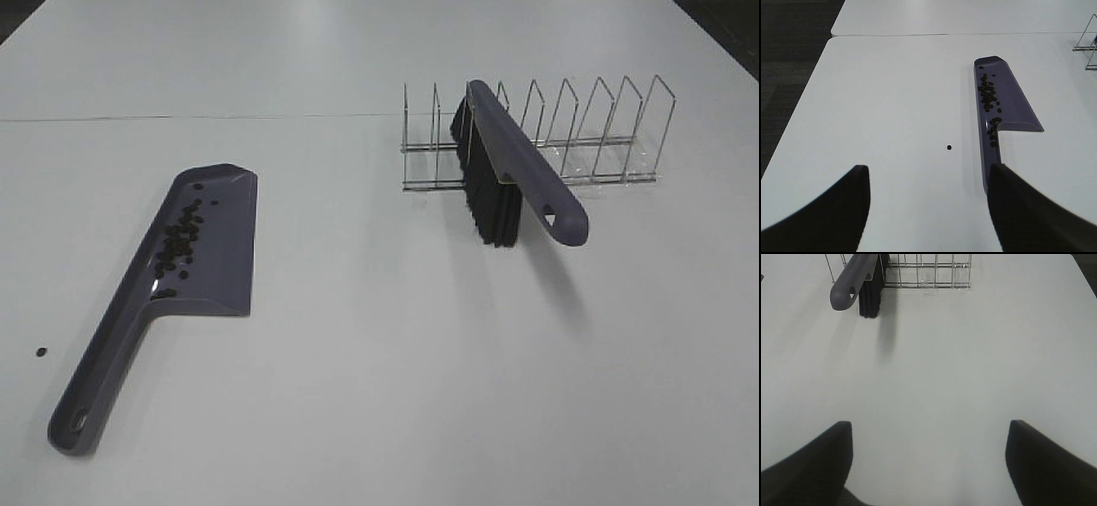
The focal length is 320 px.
camera range to pixel (x=958, y=83) (metres) = 0.54
measured distance the dustpan at (x=1002, y=99) to the stray bean at (x=949, y=147) (metres) = 0.12
depth to pixel (x=1058, y=168) (metres) = 0.42
